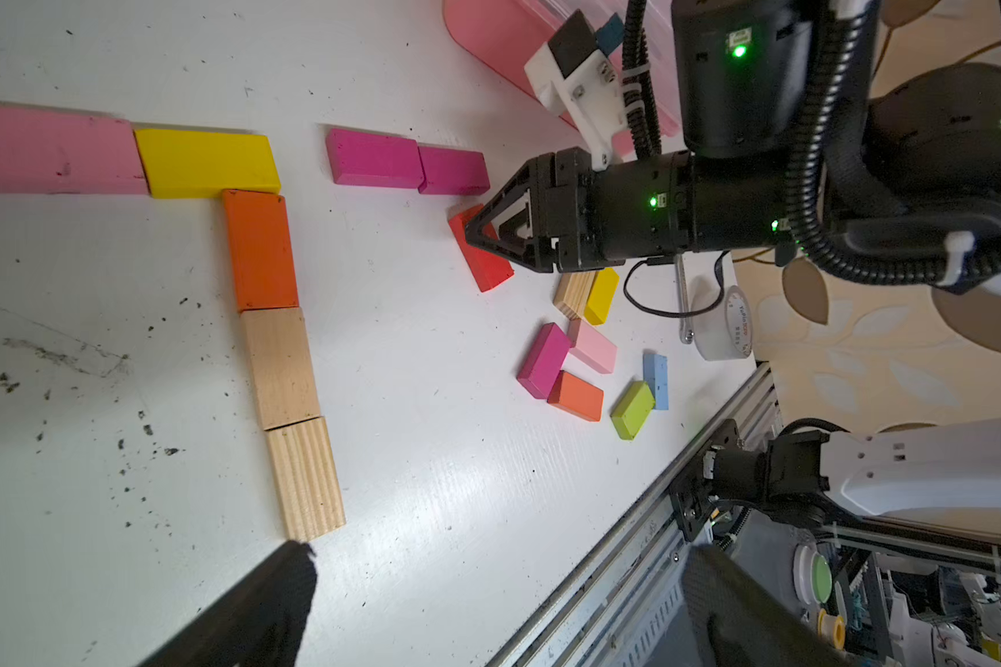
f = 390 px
### Work out how long the orange block near (259, 240) is. Report lengths in inches. Number only.
2.4

### How far should the jaws open to grab the magenta block near (455, 171), in inches? Number only.
1.3

### Along the viewing direction, how far away is the magenta block near (455, 171), in inches? Number only.
11.6

### Depth of the orange block near (259, 240) from the viewer, in inches? Number only.
8.2

### Please determine how far apart the orange block near (259, 240) and the magenta block near (455, 171) are. Report lengths in inches. Number only.
5.8

